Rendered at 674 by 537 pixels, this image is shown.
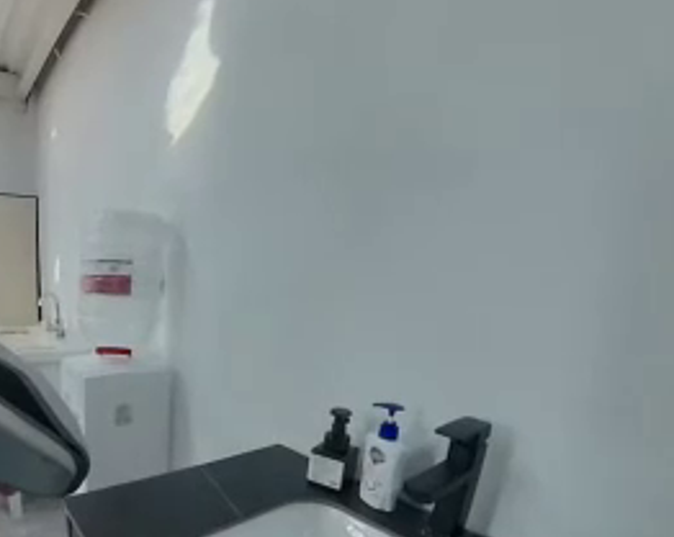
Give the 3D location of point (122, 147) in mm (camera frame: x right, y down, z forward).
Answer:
(-780, -503, 1344)

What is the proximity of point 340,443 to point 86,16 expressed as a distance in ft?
8.216

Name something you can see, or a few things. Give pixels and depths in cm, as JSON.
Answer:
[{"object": "faucet", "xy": [448, 476], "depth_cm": 46.2}]

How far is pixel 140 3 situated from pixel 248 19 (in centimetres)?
80.8

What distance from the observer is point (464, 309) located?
59.8 centimetres

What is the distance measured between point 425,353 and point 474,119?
14.05 inches

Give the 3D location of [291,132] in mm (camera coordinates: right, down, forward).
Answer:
(-82, -284, 821)

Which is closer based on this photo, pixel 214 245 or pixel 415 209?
pixel 415 209

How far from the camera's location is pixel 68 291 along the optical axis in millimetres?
1765

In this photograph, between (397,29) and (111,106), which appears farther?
(111,106)

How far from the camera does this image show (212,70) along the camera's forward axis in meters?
1.005

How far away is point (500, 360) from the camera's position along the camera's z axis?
1.831 ft

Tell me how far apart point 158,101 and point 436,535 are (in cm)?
136.5

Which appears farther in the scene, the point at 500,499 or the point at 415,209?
the point at 415,209

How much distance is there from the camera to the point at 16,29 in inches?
77.93

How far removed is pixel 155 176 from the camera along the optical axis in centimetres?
116.6

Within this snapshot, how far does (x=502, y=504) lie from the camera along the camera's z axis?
0.512 meters

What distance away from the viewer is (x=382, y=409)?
65.1 centimetres
